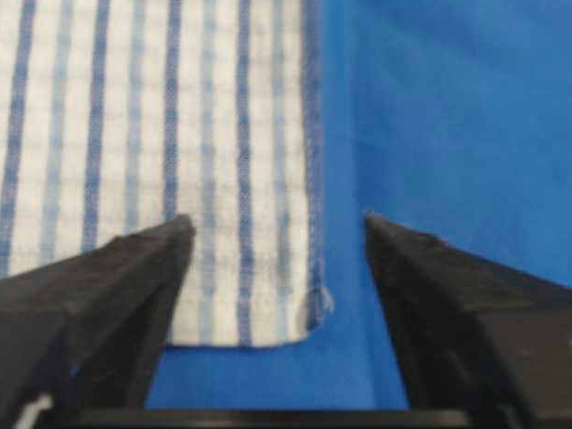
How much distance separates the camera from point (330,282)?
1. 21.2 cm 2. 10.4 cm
1.
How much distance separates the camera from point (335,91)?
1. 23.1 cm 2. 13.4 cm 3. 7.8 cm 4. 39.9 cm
1.
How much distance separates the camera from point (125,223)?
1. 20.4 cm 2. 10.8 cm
1.
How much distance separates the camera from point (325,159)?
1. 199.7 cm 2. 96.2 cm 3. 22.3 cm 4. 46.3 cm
3.
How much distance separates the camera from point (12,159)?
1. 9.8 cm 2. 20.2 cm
2.
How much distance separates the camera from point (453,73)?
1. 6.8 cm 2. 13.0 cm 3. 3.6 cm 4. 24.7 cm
4.
